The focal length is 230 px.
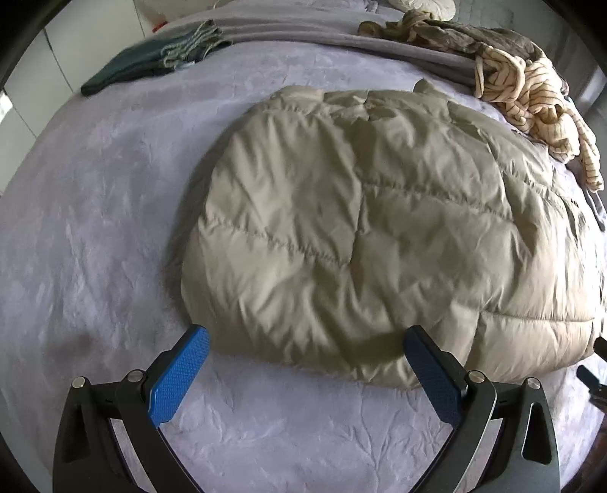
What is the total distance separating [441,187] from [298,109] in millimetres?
119

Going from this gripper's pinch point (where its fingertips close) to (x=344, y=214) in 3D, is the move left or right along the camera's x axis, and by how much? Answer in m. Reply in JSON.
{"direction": "right", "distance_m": 0.023}

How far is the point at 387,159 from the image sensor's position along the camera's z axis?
4.95 inches

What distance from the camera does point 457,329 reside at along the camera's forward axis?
0.313ft

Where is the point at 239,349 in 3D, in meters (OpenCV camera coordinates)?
(-0.039, 0.053, 0.127)

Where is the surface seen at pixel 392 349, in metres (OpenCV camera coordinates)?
(0.043, 0.044, 0.104)

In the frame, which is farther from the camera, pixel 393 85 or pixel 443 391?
pixel 393 85

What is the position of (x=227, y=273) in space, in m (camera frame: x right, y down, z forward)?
(-0.044, 0.008, 0.126)

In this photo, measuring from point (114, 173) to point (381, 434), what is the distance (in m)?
0.34

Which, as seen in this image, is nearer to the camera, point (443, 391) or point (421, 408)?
point (443, 391)

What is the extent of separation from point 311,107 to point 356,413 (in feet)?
0.72

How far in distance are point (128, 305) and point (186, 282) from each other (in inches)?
2.85

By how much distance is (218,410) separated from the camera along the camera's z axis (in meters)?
0.12

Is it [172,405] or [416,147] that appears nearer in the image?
[172,405]

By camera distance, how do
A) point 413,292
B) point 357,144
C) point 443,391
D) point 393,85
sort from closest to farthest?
point 443,391
point 413,292
point 357,144
point 393,85

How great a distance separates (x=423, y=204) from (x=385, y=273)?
0.154ft

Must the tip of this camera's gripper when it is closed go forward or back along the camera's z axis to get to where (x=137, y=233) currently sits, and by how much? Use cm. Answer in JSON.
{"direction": "forward", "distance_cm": 3.0}

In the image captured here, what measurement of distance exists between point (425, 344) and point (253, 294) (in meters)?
0.09

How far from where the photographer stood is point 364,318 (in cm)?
11.0

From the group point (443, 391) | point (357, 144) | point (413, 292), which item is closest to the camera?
point (443, 391)

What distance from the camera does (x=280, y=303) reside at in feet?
0.40

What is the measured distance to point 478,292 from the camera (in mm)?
96

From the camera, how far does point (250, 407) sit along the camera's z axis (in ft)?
0.42

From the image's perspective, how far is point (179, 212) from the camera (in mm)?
168

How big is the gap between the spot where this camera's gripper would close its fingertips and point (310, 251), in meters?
0.04

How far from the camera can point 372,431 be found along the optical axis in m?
0.12

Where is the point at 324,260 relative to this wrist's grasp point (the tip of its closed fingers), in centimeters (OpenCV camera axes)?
(1.0, -3.4, 0.0)
